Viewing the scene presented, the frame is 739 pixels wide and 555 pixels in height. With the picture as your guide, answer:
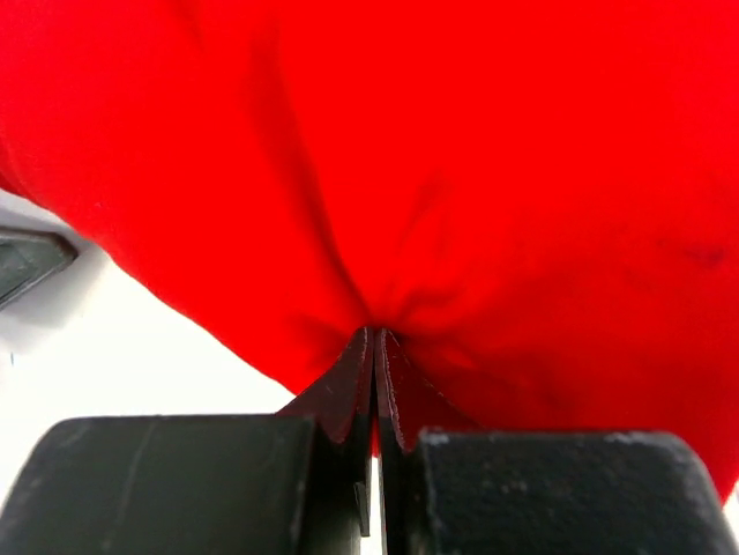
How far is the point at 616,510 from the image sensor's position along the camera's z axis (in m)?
0.030

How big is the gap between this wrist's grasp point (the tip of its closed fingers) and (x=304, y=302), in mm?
29

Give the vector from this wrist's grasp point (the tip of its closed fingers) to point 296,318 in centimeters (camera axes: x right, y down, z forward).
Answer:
(-2.8, -0.6, 1.4)

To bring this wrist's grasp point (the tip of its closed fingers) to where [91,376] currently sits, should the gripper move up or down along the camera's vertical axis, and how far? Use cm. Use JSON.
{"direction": "down", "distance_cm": 2.7}

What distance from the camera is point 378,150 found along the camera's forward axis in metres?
0.145

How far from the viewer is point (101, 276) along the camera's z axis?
0.208 m

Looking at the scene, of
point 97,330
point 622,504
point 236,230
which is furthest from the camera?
point 97,330

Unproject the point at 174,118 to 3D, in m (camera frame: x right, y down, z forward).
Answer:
(-0.074, -0.060, 0.163)

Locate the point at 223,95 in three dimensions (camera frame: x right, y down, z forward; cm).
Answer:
(-5.3, -6.5, 15.4)

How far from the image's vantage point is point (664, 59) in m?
0.119

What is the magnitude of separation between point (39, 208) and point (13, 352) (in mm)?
90

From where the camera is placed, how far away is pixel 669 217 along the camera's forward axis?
129mm

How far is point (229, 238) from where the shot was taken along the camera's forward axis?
166mm

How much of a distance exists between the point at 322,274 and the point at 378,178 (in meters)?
0.037

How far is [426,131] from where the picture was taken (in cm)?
14.0

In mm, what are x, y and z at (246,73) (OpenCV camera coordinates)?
(-44, -70, 149)

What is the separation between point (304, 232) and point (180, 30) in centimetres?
8.1

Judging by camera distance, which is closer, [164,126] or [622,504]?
[622,504]

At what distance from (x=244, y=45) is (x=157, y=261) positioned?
0.280 ft

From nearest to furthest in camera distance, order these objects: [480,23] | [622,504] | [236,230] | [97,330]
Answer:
[622,504], [480,23], [236,230], [97,330]

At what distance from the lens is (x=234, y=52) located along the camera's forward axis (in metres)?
0.148

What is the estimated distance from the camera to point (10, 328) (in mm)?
239

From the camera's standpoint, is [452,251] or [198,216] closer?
[452,251]

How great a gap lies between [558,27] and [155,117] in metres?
0.138

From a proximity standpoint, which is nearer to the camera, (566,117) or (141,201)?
(566,117)

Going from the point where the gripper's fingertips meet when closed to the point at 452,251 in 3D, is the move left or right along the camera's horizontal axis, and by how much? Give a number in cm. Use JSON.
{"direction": "right", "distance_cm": 2.4}
